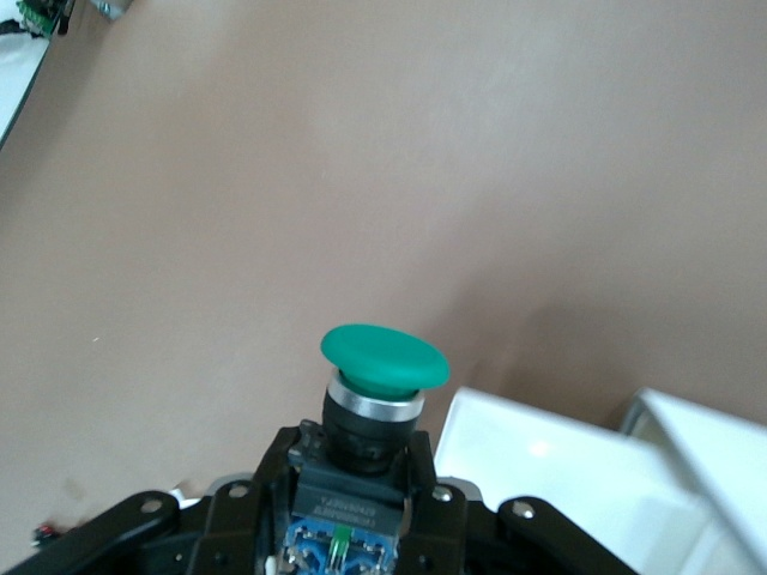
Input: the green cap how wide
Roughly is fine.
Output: Roughly 4 cm.
